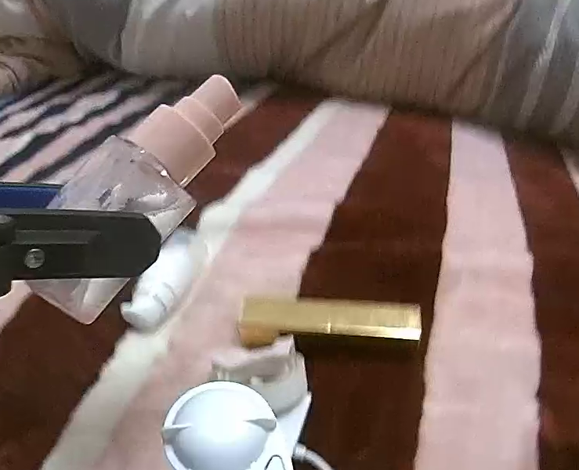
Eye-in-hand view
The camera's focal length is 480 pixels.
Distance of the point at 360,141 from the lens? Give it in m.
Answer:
0.460 m
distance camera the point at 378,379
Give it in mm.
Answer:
212 mm
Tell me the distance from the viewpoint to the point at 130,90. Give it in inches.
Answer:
25.4 in
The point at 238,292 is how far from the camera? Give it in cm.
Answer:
26.0 cm
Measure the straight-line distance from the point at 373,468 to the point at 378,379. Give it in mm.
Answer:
47 mm
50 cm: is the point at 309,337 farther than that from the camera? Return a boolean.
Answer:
false
